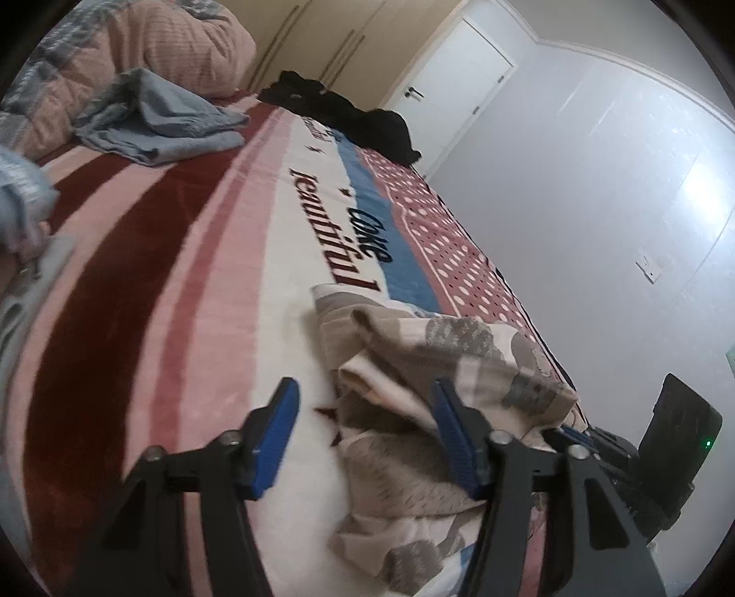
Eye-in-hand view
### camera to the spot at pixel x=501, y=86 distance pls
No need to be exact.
193 centimeters

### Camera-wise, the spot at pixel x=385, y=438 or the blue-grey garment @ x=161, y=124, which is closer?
the spot at pixel x=385, y=438

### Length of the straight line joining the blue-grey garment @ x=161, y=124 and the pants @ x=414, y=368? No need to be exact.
48 centimeters

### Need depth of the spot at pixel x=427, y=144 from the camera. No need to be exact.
245 centimeters

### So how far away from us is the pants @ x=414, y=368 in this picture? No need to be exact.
16 centimeters

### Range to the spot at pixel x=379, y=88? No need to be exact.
151 centimeters

